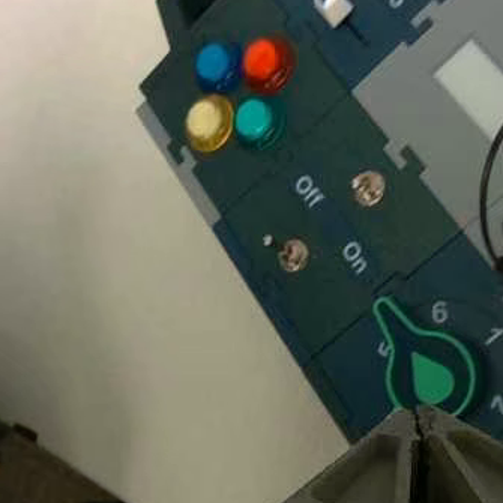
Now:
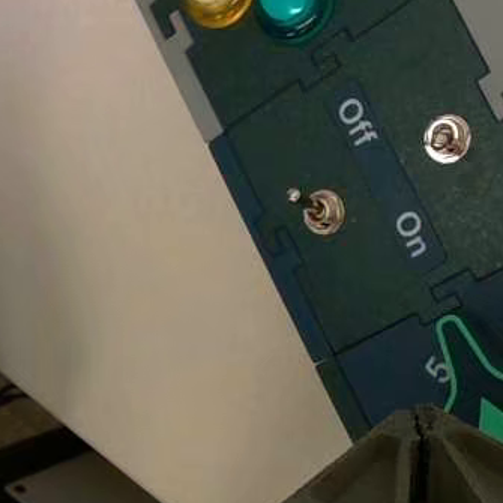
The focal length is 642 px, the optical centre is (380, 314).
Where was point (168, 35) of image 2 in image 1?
[180, 162]
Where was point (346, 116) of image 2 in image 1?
[301, 188]
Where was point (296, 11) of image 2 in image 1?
[260, 129]
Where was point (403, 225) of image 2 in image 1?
[348, 253]
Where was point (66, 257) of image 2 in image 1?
[119, 357]
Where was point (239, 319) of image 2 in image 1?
[255, 378]
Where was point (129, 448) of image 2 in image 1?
out of view
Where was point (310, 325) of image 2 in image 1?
[294, 338]
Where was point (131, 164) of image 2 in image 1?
[164, 275]
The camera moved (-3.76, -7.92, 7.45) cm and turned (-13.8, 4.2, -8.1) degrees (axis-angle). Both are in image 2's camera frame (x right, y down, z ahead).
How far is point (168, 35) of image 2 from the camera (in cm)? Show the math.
Same point in image 1: (180, 162)
Lens distortion: small
Without the rotation = (180, 162) rotated by (13.8, -4.2, 8.1) degrees = (142, -56)
Disparity in y = -56 − 35 = -91 px
Pixels from centre = -56 − 314 = -370 px
Depth = (focal length × move down − pixels from centre × move ahead) ÷ disparity = (642 × (-7.92) − (-370) × 7.45) ÷ (-91) = (-5084.64 − (-2756.5)) ÷ (-91) = -2328.14 ÷ (-91) = 25.6 cm
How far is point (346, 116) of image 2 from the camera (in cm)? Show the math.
Same point in image 1: (301, 188)
Lens distortion: small
Without the rotation = (301, 188) rotated by (13.8, -4.2, 8.1) degrees = (276, -1)
Disparity in y = -1 − 116 = -117 px
Pixels from centre = -1 − 314 = -315 px
Depth = (focal length × move down − pixels from centre × move ahead) ÷ disparity = (642 × (-7.92) − (-315) × 7.45) ÷ (-117) = (-5084.64 − (-2346.75)) ÷ (-117) = -2737.89 ÷ (-117) = 23.4 cm
